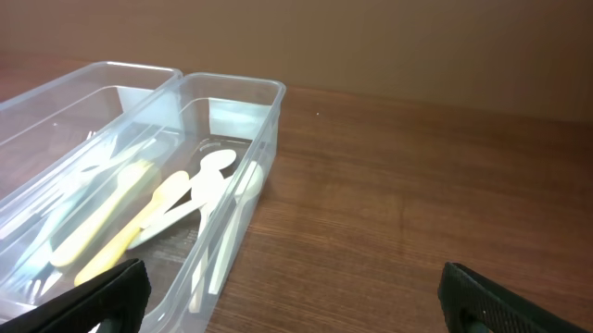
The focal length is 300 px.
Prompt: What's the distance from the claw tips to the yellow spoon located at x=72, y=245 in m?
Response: 0.282m

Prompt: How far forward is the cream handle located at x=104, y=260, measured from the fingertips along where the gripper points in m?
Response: 0.125m

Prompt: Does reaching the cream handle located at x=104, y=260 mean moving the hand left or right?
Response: left

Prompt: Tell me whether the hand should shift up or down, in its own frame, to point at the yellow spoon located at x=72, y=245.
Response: down

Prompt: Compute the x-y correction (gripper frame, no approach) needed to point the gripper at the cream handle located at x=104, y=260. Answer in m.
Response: 0.163m left; 0.108m down

